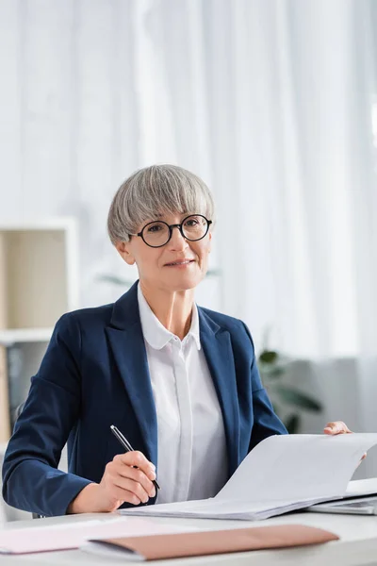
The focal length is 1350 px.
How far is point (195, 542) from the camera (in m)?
1.562
